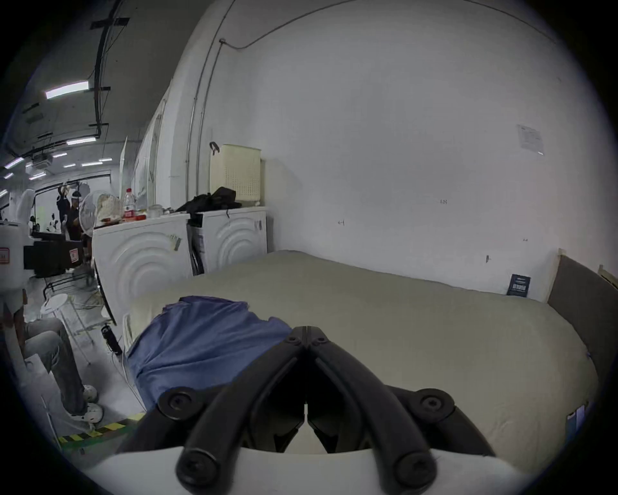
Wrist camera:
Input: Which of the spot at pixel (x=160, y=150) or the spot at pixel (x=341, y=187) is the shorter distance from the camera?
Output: the spot at pixel (x=341, y=187)
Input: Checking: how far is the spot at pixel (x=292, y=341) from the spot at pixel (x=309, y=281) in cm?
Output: 80.5 centimetres
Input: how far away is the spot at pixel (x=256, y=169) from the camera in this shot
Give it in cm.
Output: 138.6 centimetres
